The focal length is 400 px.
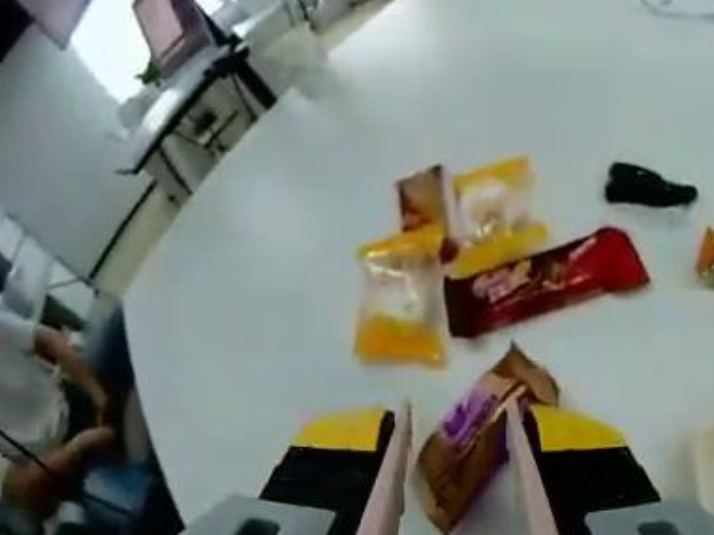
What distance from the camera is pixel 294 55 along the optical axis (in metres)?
0.467

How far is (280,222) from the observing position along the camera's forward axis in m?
0.350

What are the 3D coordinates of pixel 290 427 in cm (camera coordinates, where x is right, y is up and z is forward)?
(-4.4, -9.5, 22.4)

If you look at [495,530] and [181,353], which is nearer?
[495,530]

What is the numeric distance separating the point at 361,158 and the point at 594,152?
7.61 inches

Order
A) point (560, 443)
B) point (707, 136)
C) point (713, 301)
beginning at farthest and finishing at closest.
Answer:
1. point (707, 136)
2. point (713, 301)
3. point (560, 443)

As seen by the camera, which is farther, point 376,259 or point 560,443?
point 376,259

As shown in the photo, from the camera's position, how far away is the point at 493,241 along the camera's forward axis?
0.192 m

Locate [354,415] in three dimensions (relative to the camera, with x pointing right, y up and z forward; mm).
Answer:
(-2, -40, 103)

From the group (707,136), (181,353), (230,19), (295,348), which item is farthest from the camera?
(230,19)

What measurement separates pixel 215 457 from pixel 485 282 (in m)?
0.220

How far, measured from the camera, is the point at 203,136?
10.342 feet

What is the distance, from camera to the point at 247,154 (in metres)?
0.506

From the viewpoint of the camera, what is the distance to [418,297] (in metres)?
0.200

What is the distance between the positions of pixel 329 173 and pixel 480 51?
188mm

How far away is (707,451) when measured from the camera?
0.300 ft

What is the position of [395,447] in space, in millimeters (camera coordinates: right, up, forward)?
(7, -41, 84)

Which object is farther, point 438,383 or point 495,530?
point 438,383

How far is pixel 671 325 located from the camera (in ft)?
0.418

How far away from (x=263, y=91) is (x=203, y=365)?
665 mm

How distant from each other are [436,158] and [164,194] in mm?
3847

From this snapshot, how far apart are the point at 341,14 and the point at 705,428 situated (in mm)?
4673

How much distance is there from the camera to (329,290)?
26.4 cm
